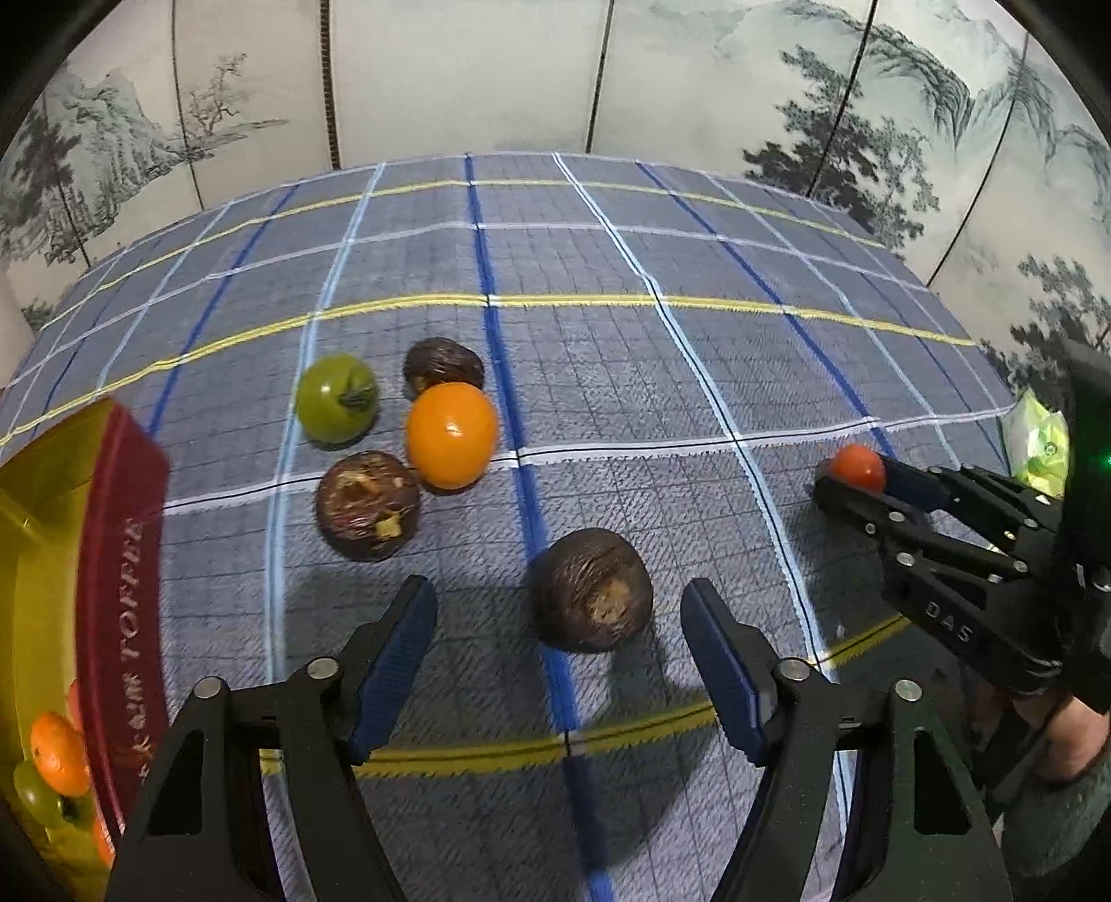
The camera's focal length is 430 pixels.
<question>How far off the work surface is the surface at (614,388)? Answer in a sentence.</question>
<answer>It's 0.0 cm up.</answer>
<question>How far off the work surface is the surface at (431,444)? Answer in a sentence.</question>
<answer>Its height is 2.5 cm.</answer>
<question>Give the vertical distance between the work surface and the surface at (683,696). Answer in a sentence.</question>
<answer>Its height is 0.0 cm.</answer>
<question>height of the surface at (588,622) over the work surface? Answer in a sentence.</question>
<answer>Its height is 2.0 cm.</answer>
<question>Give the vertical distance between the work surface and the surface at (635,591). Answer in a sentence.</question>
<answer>Its height is 2.2 cm.</answer>
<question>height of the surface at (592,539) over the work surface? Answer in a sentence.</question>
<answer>Its height is 2.6 cm.</answer>
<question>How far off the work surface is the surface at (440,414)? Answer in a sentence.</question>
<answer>It's 2.9 cm up.</answer>
